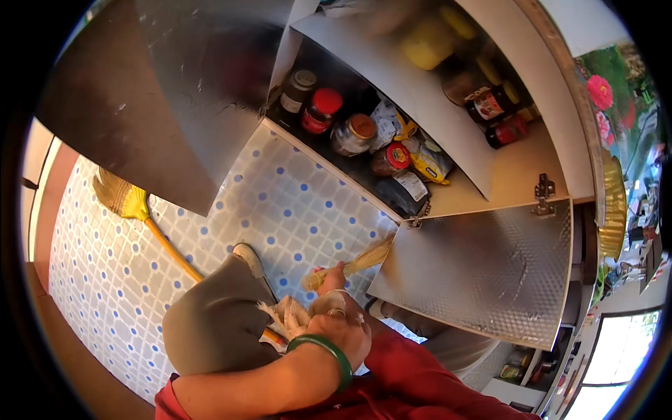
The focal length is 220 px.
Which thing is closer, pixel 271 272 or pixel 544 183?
pixel 544 183

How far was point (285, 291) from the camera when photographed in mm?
631

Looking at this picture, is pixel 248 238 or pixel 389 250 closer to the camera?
pixel 248 238

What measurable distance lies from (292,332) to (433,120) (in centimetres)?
48.3

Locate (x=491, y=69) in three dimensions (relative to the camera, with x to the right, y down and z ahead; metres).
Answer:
(0.363, -0.357, 0.371)

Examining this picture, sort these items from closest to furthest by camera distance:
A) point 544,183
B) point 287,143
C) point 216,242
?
point 544,183 < point 216,242 < point 287,143

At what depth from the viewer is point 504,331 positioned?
0.25 meters

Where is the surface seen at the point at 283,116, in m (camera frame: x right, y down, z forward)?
(-0.212, -0.296, 0.619)

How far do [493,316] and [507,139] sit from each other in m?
0.49

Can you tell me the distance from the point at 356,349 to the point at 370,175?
597 millimetres

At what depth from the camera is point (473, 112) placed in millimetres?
513

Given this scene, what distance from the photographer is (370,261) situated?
0.67 metres

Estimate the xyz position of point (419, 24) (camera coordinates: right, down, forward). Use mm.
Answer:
(178, -474, 372)

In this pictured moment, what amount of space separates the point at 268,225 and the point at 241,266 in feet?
0.65

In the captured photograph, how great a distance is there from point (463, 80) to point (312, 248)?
0.68 meters

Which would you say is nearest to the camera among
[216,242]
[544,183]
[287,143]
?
[544,183]

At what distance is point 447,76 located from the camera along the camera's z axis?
1.589ft

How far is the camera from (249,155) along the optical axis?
0.62m

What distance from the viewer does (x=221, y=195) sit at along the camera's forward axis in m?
0.57

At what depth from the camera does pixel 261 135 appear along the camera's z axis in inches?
25.11

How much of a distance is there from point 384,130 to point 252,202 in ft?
1.48

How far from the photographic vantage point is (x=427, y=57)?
1.384 feet

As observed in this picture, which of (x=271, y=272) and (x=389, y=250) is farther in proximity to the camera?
(x=389, y=250)
